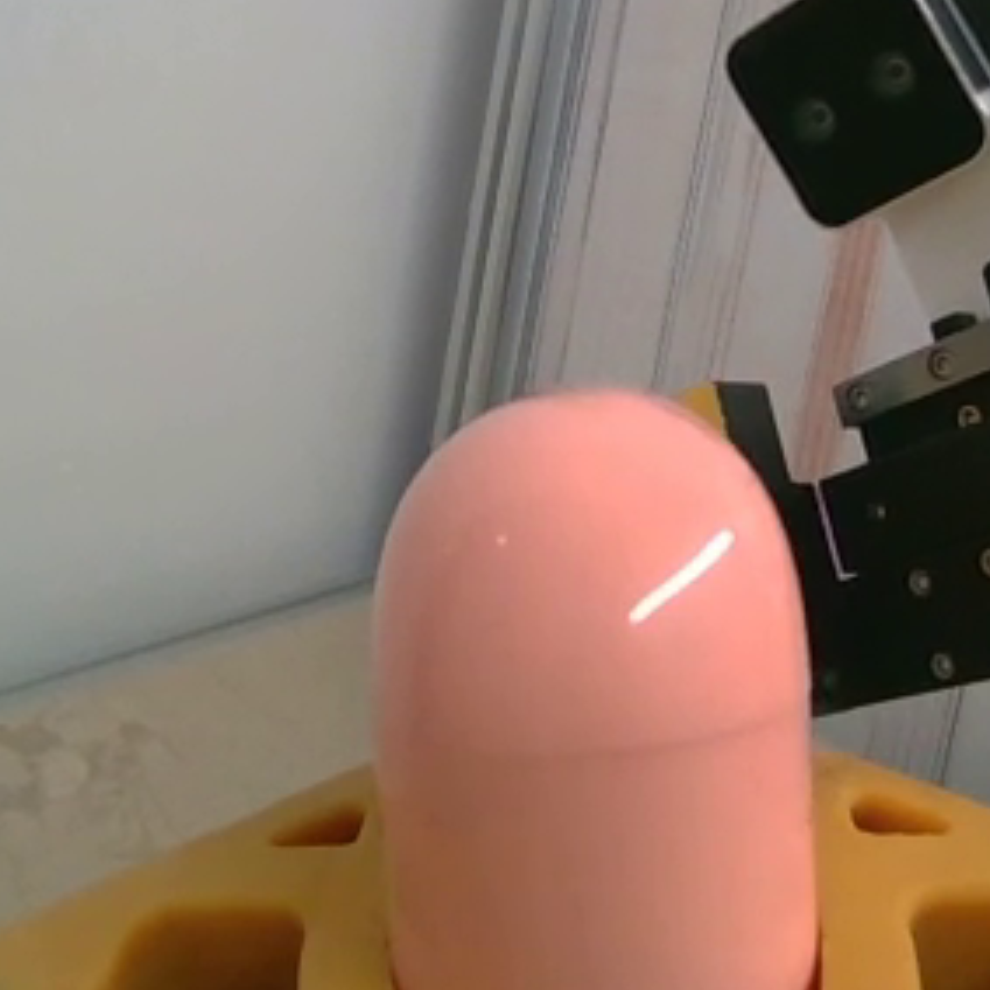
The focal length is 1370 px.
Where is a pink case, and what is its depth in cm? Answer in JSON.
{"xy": [589, 610], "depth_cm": 5.8}
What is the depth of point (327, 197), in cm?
89.4
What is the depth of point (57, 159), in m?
0.717
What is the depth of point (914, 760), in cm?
81.9
